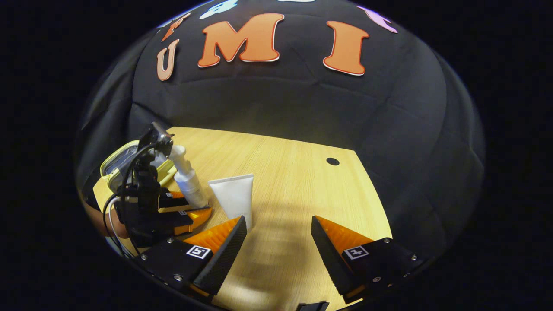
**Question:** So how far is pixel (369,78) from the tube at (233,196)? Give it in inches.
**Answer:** Roughly 21.3 in in a straight line.

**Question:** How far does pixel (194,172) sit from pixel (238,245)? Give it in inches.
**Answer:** It comes to 6.3 in.

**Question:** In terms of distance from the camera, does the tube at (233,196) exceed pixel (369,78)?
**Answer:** no

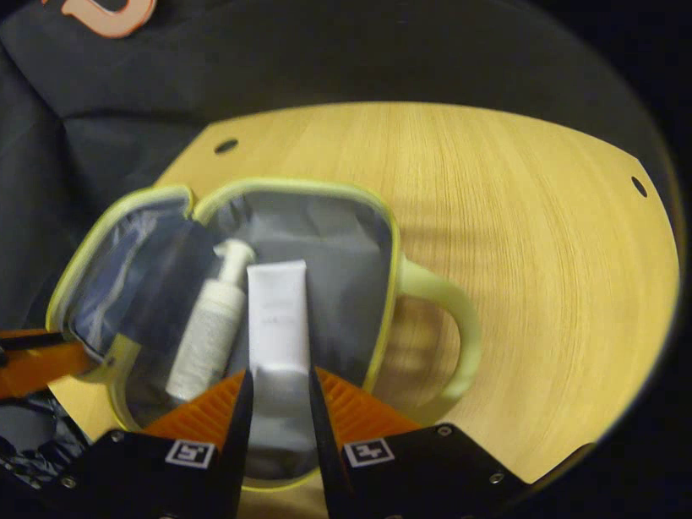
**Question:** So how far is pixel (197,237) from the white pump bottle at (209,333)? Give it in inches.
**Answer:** Roughly 4.0 in in a straight line.

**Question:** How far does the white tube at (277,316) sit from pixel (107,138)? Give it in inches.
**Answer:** It comes to 24.8 in.

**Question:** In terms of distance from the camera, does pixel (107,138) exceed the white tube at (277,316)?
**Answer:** yes

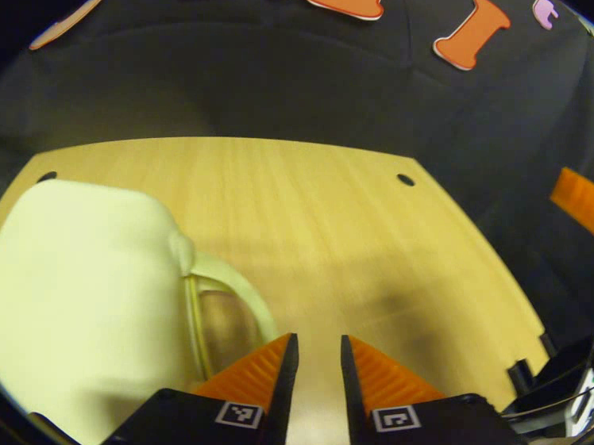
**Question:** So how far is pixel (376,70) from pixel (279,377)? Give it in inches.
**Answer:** Roughly 22.4 in in a straight line.

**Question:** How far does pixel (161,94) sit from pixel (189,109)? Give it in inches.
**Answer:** It comes to 2.8 in.

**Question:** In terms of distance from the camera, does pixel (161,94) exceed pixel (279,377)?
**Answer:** yes

